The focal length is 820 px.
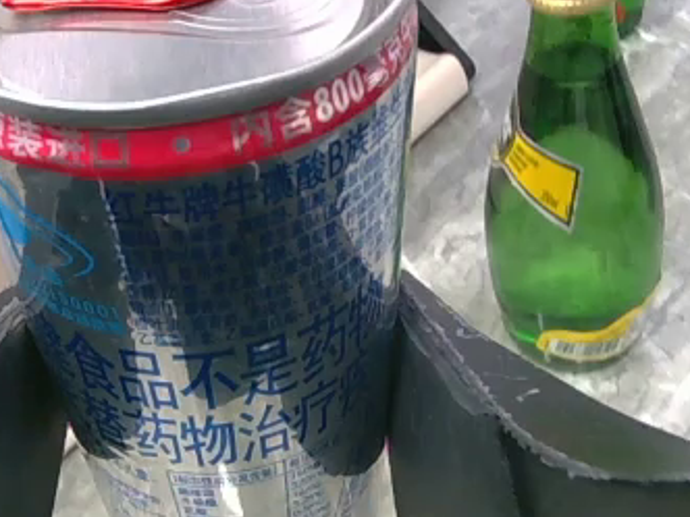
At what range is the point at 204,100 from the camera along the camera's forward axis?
69mm

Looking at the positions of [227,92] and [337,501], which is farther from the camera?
[337,501]

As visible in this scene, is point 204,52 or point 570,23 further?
point 570,23

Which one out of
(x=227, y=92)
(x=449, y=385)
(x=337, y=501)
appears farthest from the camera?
(x=337, y=501)

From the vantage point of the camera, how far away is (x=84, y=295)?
8.6 cm

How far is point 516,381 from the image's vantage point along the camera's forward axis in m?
0.095

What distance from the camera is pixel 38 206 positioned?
0.077m

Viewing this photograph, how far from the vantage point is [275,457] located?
0.111 metres

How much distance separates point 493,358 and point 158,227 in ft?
0.152

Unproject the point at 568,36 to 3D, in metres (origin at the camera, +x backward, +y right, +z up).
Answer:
(-0.263, 0.071, 0.072)

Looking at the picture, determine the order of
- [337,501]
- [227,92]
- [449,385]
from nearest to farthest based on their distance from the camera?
[227,92] < [449,385] < [337,501]

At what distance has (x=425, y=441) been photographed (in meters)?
0.108

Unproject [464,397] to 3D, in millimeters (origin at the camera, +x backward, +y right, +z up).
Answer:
(-91, 13, -15)

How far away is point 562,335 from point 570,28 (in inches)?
5.38

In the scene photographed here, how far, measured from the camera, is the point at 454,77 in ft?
1.618

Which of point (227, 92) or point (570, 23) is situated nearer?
point (227, 92)

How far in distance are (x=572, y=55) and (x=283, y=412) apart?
0.202 metres

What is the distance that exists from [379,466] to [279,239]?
0.221 ft

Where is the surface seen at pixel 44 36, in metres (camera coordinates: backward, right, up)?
(-0.075, -0.029, 0.022)

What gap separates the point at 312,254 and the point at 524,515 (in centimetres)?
3.4

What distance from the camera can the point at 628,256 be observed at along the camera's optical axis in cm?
31.4

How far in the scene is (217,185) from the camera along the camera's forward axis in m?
0.074
